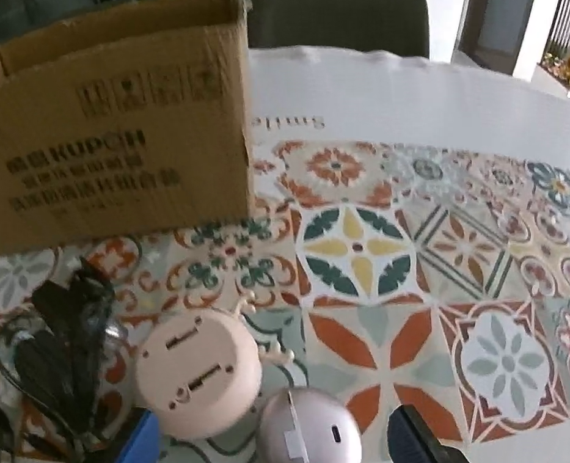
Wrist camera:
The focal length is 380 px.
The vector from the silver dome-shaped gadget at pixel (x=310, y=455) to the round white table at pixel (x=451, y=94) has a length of 50.7 centimeters.
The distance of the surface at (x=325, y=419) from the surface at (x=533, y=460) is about 14.3 centimeters.
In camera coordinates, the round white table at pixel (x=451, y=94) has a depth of 48.3 centimeters.
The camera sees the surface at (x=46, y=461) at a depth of 15.7 centimeters.
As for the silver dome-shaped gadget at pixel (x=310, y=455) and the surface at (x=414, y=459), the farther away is the silver dome-shaped gadget at pixel (x=310, y=455).
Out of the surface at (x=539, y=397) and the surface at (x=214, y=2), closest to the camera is the surface at (x=539, y=397).
